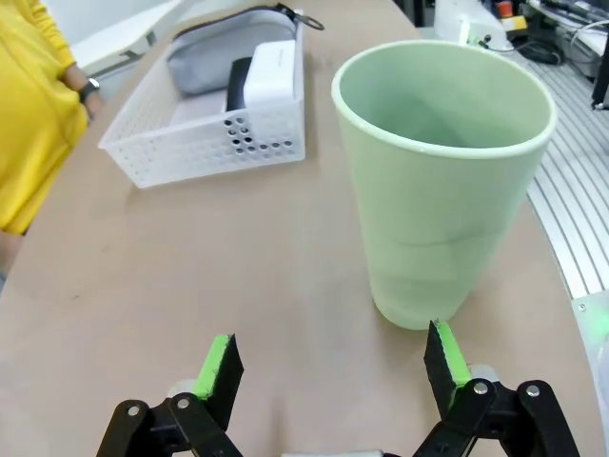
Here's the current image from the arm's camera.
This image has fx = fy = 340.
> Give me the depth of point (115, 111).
about 0.516 metres
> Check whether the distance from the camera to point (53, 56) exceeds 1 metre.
no
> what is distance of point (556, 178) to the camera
about 0.452 metres
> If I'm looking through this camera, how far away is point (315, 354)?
about 0.223 metres
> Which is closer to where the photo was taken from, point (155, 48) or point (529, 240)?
point (529, 240)
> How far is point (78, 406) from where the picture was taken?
about 0.219 metres
